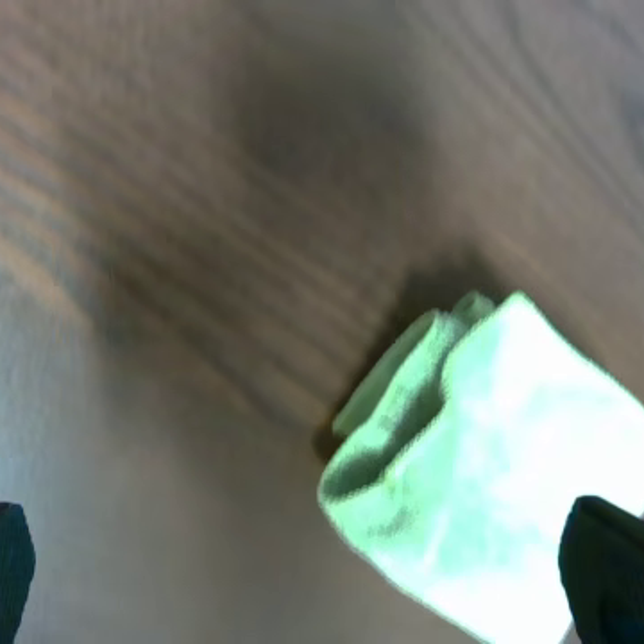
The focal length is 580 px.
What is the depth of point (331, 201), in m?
0.256
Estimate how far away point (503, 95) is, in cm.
29.4
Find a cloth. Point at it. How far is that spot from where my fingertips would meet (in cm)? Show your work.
Where the fingertips would meet: at (280, 528), depth ≈ 9.5 cm
Cloth: at (489, 428), depth ≈ 22.6 cm
Forward = object depth − fingertip depth = 22.6 − 9.5 = 13.1 cm
Right of the fingertips ≈ 8.0 cm
Down from the fingertips ≈ 0.7 cm
Distance = √(forward² + right² + down²) = √(13.1² + 8.0² + 0.7²) = 15.4 cm
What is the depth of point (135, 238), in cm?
22.3
